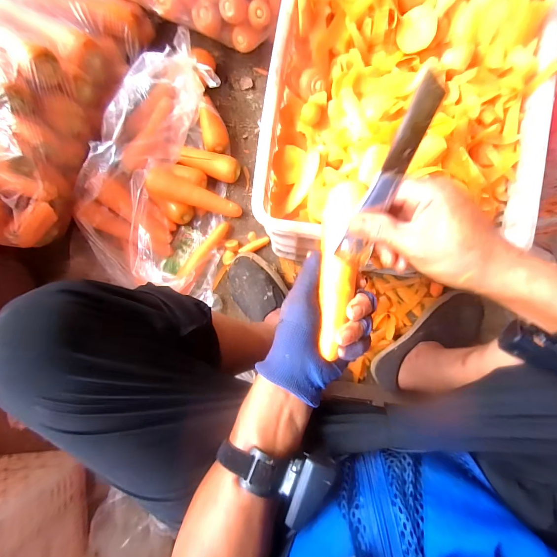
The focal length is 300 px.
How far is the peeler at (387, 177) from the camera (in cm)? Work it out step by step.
Endpoints: (437, 76), (348, 258)
True size ~ 17.7 cm
Size in the image = sqrt((437 - 348)**2 + (258 - 76)**2) = 203 px
Distance = focal length * true size / size in the image = 300 * 17.7 / 203 = 26.2 cm
